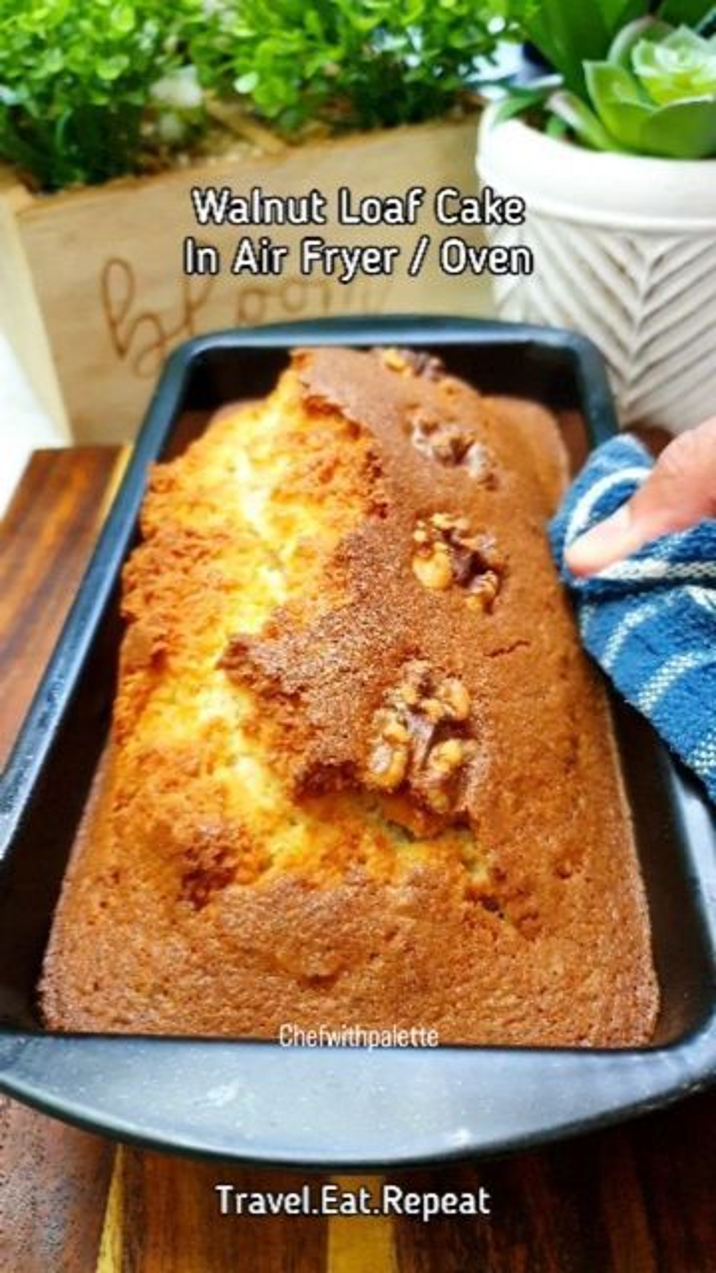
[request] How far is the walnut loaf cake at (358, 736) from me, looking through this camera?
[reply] 39.7 cm
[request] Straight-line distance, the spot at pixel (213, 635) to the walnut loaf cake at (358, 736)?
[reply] 5.3 cm
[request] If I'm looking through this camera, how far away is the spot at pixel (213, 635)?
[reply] 43.1 cm
